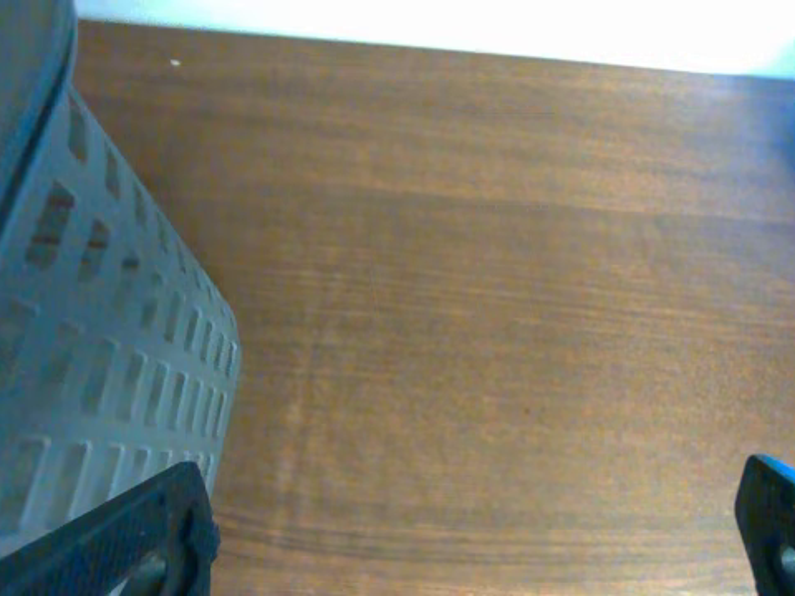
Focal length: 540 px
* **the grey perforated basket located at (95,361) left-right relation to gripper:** Left
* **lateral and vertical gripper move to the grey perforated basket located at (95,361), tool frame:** Left by 14 centimetres and down by 3 centimetres
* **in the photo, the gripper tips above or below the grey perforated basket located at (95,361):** Below
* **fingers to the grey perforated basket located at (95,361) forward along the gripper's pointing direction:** 9 centimetres
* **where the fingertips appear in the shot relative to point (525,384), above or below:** Below
